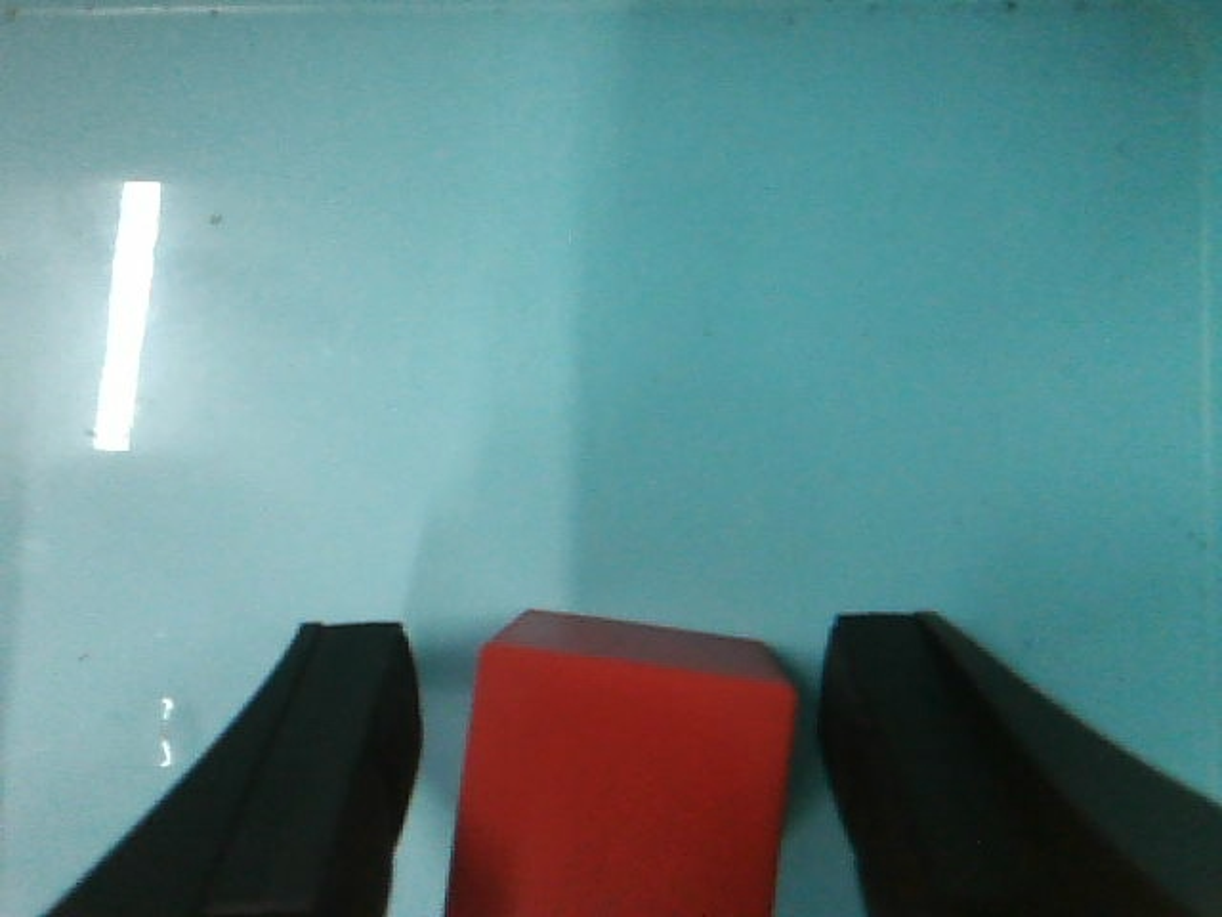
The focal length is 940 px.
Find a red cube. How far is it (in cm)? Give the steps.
Location: (621, 784)
Endpoints: (465, 759), (787, 798)
Size in the image = sqrt((787 - 465)^2 + (798 - 759)^2) = 324 px
Actual size ≈ 3.6 cm
Depth = focal length * actual size / size in the image = 940 * 3.6 / 324 = 10.4 cm
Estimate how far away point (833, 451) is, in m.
0.139
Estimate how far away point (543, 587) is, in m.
0.140
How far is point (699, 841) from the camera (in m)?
0.103
